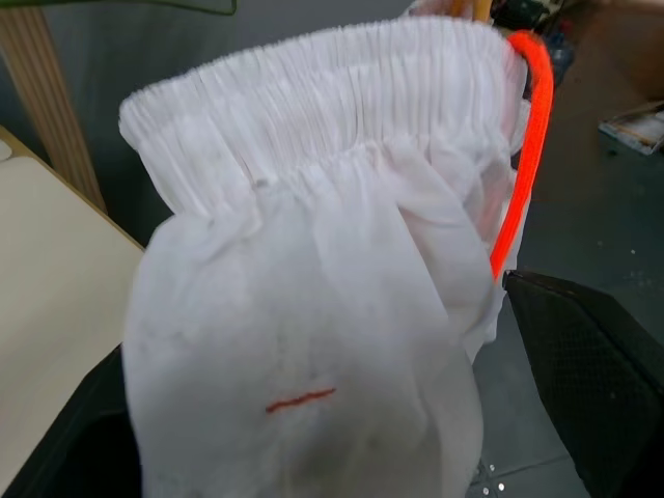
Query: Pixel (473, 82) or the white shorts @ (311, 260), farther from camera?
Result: pixel (473, 82)
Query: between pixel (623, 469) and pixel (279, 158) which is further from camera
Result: pixel (279, 158)
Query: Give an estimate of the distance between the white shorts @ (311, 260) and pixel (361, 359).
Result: approx. 20 mm
